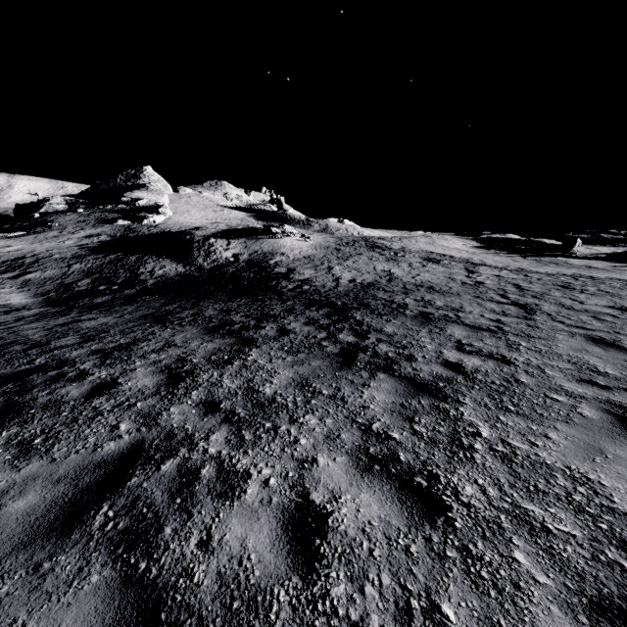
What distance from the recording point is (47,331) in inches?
359

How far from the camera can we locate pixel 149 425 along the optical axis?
3.85 meters

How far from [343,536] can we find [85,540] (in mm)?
1913

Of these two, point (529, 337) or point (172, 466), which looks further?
point (529, 337)

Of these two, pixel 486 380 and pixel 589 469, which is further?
pixel 486 380

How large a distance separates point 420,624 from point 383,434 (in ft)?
6.09

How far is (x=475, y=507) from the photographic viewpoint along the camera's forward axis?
2.62 metres

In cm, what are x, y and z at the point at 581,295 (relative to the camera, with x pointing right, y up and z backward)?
(1093, 74, -1279)

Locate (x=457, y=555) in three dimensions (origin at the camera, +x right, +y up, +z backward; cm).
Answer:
(101, -171, -221)

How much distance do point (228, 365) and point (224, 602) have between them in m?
4.08

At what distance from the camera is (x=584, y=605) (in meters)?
1.91

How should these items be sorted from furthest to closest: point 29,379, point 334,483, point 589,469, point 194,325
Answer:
point 194,325, point 29,379, point 589,469, point 334,483

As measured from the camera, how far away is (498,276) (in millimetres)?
18812

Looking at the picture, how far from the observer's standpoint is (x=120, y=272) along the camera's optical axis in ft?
75.4

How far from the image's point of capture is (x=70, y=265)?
82.3 feet

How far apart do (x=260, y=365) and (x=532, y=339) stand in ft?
20.1

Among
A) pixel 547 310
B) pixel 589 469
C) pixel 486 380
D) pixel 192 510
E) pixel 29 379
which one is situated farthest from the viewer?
pixel 547 310

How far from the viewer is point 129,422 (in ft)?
12.9

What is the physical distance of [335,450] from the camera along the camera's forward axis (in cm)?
334

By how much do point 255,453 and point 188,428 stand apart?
39.8 inches

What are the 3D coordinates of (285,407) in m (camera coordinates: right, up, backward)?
(-0.38, -1.26, -4.23)

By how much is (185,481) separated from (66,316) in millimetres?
12282

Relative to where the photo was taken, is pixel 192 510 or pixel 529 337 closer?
pixel 192 510
